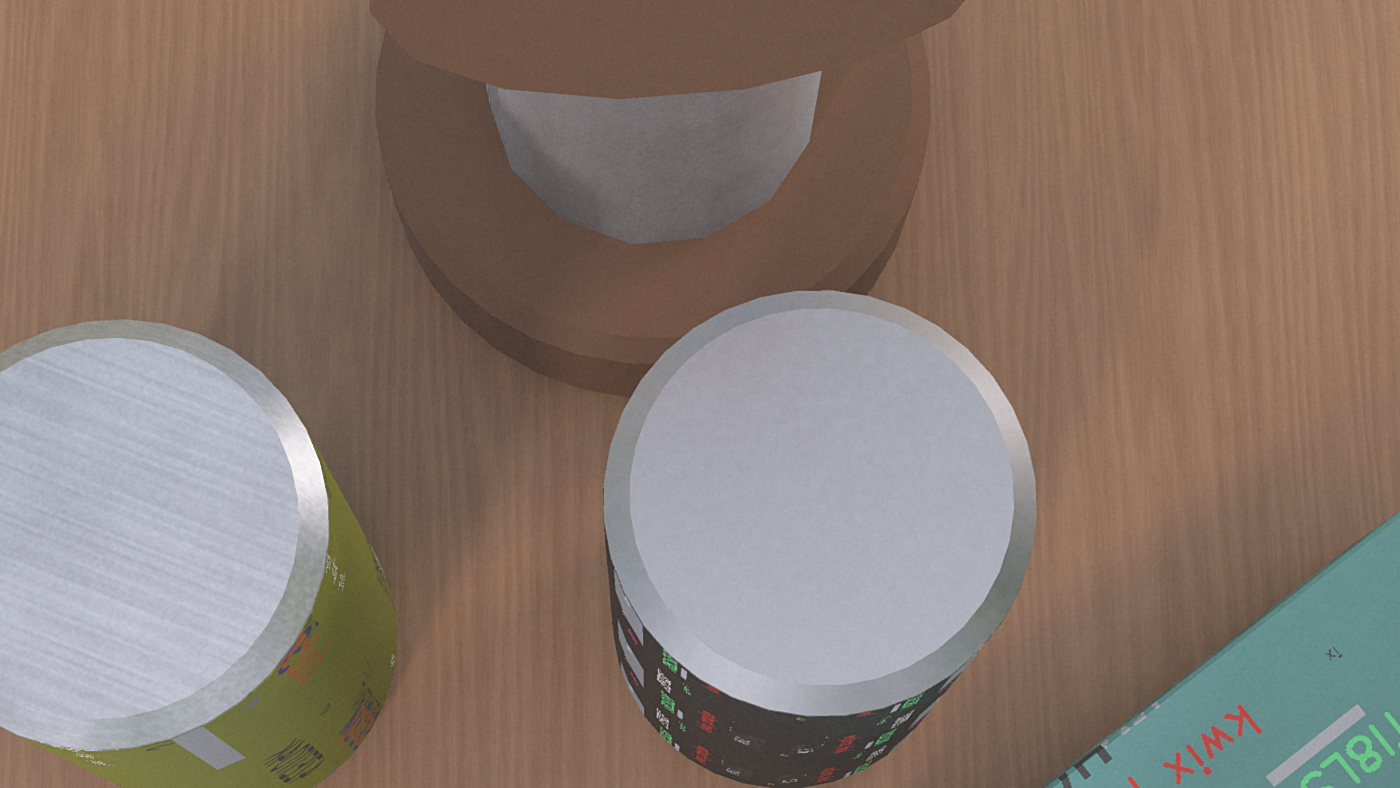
Work out whether point <9, 27> or the can at <810, 533> is the more distant one.
point <9, 27>
Estimate depth: point <944, 659>. (Unit: centimeters) Digits only.
40.0
Estimate depth: point <125, 84>. (Unit: centimeters) Digits only.
54.6
Compare the depth of point <197, 612> and point <1073, 440>; which is closer to the camera?
point <197, 612>
Give me the depth of point <789, 716>. (Unit: centimeters) Digits only.
40.3
